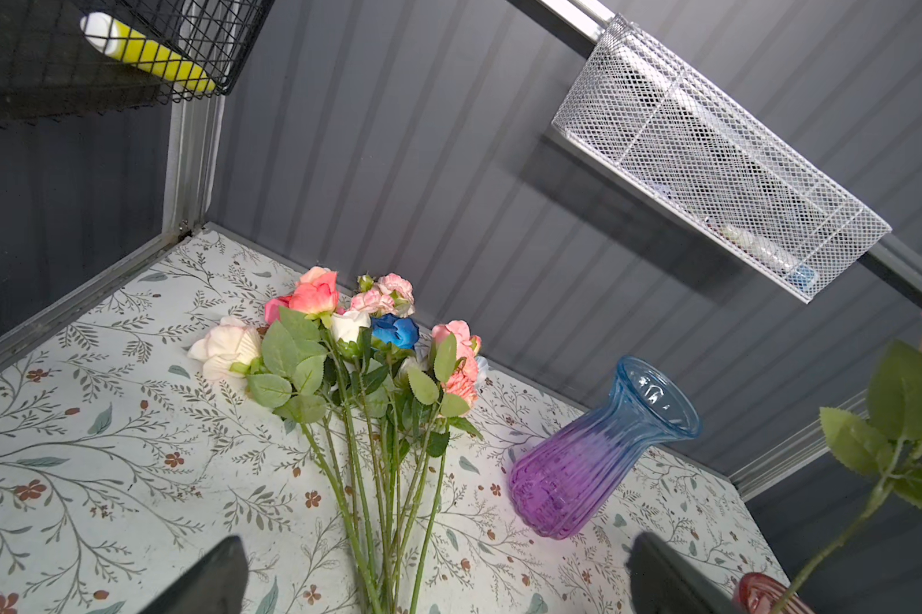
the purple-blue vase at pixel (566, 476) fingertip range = 0.391 meters
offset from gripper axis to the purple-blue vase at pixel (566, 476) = right 0.150 meters and down 0.246 meters
